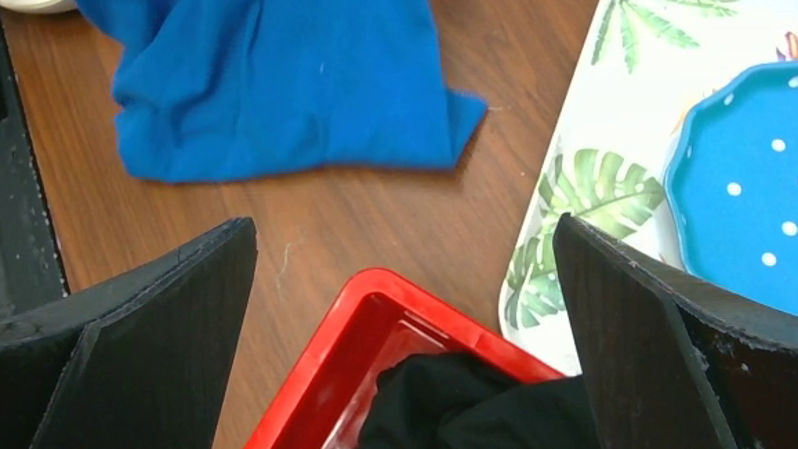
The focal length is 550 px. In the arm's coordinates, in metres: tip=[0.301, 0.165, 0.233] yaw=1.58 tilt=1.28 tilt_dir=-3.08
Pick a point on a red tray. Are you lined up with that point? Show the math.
Red tray: at (384, 319)
Where the gripper would land, going straight down: (453, 304)
Offset right in the picture ≈ -0.047 m
Offset up in the picture ≈ -0.001 m
Picture right, in the arm's axes = (cos(yaw), sin(yaw)) = (cos(1.58), sin(1.58)) = (-0.009, 1.000)
Picture up, in the arm's axes = (-sin(yaw), cos(yaw)) = (-1.000, -0.009)
Move = offset right × picture right + offset up × picture up = -0.047 × (-0.009, 1.000) + (-0.001) × (-1.000, -0.009) = (0.001, -0.047) m
Goal = tip + move = (0.301, 0.165) + (0.001, -0.047) = (0.302, 0.118) m
Distance to move = √(0.001² + (-0.047)²) = 0.047 m
Lined up (within 0.02 m)? 0.047 ≥ 0.02, so no
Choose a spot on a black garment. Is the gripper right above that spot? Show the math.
Black garment: at (450, 423)
Where the gripper would land, going straight down: (453, 304)
Offset right in the picture ≈ -0.006 m
Offset up in the picture ≈ -0.056 m
Picture right, in the arm's axes = (cos(yaw), sin(yaw)) = (cos(1.58), sin(1.58)) = (-0.009, 1.000)
Picture up, in the arm's axes = (-sin(yaw), cos(yaw)) = (-1.000, -0.009)
Move = offset right × picture right + offset up × picture up = -0.006 × (-0.009, 1.000) + (-0.056) × (-1.000, -0.009) = (0.056, -0.005) m
Goal = tip + move = (0.301, 0.165) + (0.056, -0.005) = (0.357, 0.160) m
Distance to move = √(0.056² + (-0.005)²) = 0.056 m
Lined up (within 0.02 m)? 0.056 ≥ 0.02, so no
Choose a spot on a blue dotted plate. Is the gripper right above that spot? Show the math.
Blue dotted plate: at (751, 183)
Where the gripper would land, going straight down: (453, 304)
Offset right in the picture ≈ 0.181 m
Offset up in the picture ≈ 0.076 m
Picture right, in the arm's axes = (cos(yaw), sin(yaw)) = (cos(1.58), sin(1.58)) = (-0.009, 1.000)
Picture up, in the arm's axes = (-sin(yaw), cos(yaw)) = (-1.000, -0.009)
Move = offset right × picture right + offset up × picture up = 0.181 × (-0.009, 1.000) + 0.076 × (-1.000, -0.009) = (-0.078, 0.180) m
Goal = tip + move = (0.301, 0.165) + (-0.078, 0.180) = (0.223, 0.345) m
Distance to move = √((-0.078)² + 0.180²) = 0.196 m
Lined up (within 0.02 m)? 0.196 ≥ 0.02, so no
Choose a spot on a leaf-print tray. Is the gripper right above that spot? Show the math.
Leaf-print tray: at (675, 33)
Where the gripper would land, going straight down: (453, 304)
Offset right in the picture ≈ 0.161 m
Offset up in the picture ≈ 0.197 m
Picture right, in the arm's axes = (cos(yaw), sin(yaw)) = (cos(1.58), sin(1.58)) = (-0.009, 1.000)
Picture up, in the arm's axes = (-sin(yaw), cos(yaw)) = (-1.000, -0.009)
Move = offset right × picture right + offset up × picture up = 0.161 × (-0.009, 1.000) + 0.197 × (-1.000, -0.009) = (-0.198, 0.159) m
Goal = tip + move = (0.301, 0.165) + (-0.198, 0.159) = (0.103, 0.324) m
Distance to move = √((-0.198)² + 0.159²) = 0.254 m
Lined up (within 0.02 m)? 0.254 ≥ 0.02, so no
